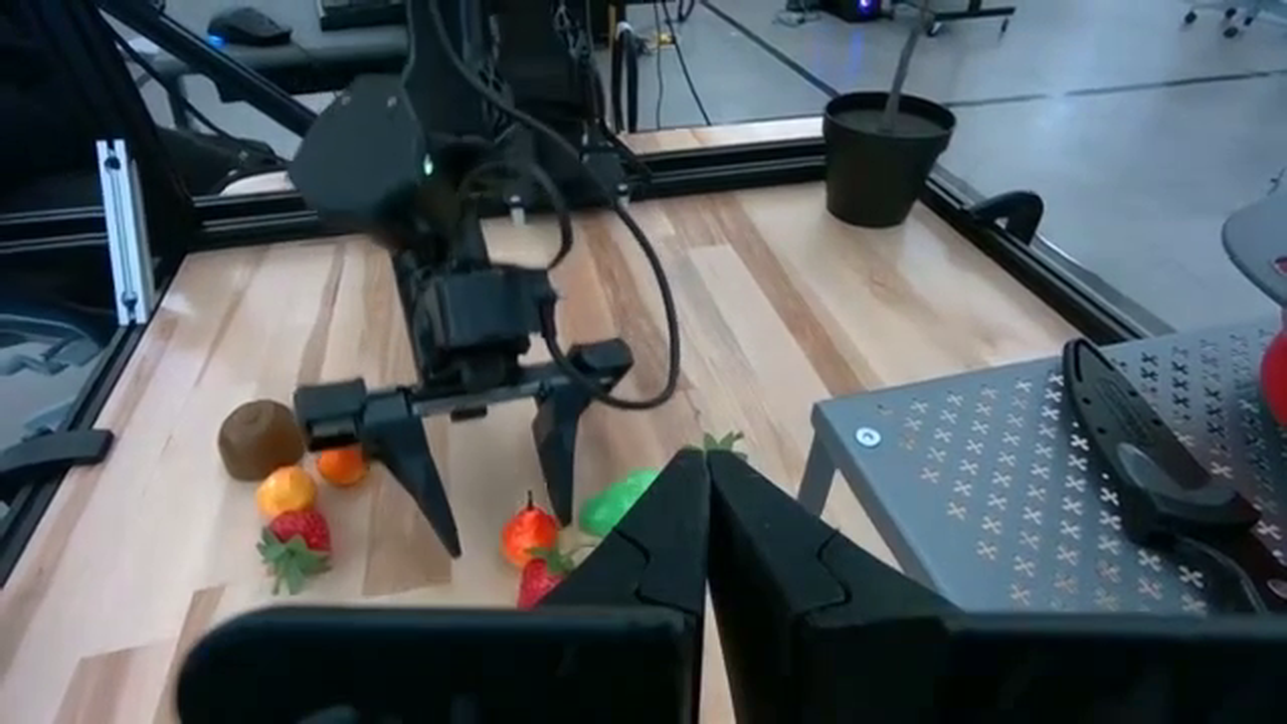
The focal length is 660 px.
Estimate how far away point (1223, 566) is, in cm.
19.1
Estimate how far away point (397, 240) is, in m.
0.337
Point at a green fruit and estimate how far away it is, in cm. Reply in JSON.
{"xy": [610, 499], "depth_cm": 37.3}
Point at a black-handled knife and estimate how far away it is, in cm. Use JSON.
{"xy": [1191, 519], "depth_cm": 20.0}
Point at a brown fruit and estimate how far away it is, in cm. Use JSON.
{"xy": [262, 441], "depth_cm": 39.3}
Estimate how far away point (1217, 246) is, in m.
2.277
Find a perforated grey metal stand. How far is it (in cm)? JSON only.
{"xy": [958, 451], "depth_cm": 23.9}
